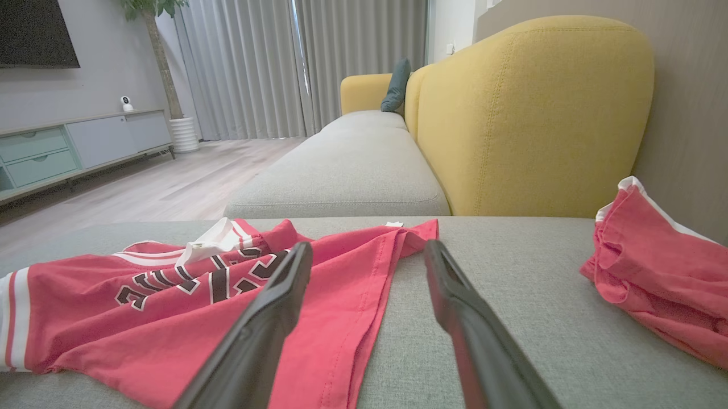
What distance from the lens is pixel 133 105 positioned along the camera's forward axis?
2.721m

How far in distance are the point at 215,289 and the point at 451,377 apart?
222 millimetres

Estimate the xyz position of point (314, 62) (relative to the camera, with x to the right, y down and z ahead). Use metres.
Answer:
(-0.612, -2.019, 3.413)

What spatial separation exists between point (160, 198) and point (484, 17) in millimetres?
2150

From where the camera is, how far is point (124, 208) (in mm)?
1633

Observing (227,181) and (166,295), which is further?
(227,181)

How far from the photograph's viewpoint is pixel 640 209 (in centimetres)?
27.6

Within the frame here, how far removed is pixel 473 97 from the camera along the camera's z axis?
1.792ft

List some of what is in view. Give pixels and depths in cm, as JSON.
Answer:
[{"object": "jersey", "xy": [170, 301], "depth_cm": 25.0}]

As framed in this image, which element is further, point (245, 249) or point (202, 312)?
point (245, 249)

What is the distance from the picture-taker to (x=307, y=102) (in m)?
3.621

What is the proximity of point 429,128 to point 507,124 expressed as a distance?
1.906 feet

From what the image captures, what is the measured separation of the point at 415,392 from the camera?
7.51 inches

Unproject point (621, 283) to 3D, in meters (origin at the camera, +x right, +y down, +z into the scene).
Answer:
(0.214, 0.047, 0.226)

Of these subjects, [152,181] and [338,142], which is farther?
[152,181]

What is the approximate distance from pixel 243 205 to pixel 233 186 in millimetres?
1421

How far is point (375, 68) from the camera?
3411 millimetres

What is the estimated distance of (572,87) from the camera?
45.4 cm
